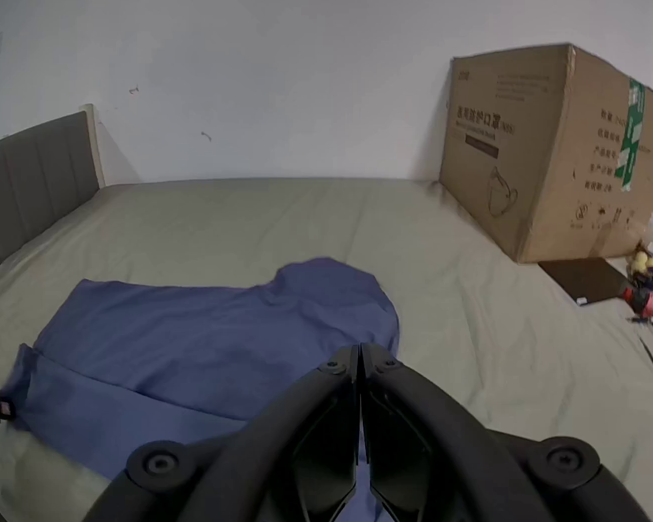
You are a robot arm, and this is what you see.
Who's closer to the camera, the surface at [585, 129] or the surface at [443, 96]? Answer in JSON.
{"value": "surface at [585, 129]"}
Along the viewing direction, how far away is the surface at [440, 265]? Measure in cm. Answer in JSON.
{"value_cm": 54.8}
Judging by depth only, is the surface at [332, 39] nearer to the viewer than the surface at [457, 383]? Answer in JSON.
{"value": false}
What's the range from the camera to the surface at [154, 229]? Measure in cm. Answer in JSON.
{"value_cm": 68.3}
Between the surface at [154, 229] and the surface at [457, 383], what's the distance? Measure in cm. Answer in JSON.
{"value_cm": 76.5}
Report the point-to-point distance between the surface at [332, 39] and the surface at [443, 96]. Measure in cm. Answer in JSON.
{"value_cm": 46.1}
